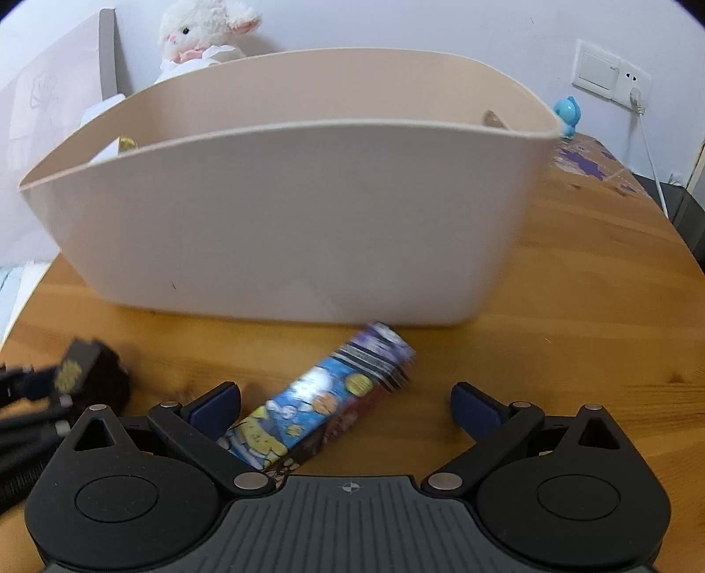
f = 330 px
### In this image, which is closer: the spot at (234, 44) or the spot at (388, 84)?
The spot at (388, 84), I think.

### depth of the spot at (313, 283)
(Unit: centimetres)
About 13.9 cm.

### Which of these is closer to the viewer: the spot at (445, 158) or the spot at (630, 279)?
The nearer one is the spot at (445, 158).

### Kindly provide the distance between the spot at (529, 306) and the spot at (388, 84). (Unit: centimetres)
roughly 20.5 cm

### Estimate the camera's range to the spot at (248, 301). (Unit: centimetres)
About 15.6 cm from the camera.

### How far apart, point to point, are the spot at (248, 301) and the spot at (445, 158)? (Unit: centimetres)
About 11.2 cm.

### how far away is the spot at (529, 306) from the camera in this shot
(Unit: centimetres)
It's about 19.1 cm away.

